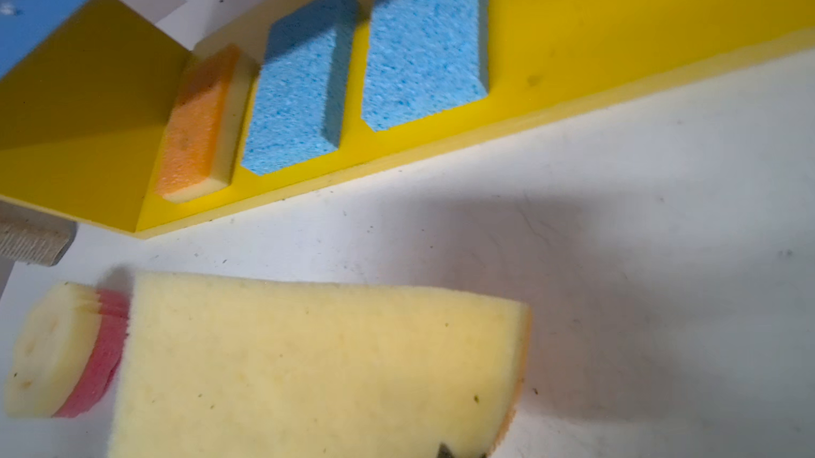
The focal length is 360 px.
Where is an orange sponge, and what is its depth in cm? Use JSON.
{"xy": [203, 128], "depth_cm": 27.6}
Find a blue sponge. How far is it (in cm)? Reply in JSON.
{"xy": [428, 21], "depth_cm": 20.6}
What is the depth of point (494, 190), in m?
0.187
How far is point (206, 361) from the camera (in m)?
0.103
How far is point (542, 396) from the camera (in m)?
0.151
